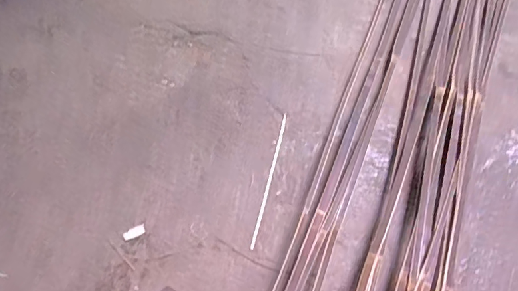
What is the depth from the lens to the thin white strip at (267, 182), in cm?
73.7
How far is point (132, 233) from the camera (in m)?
0.682
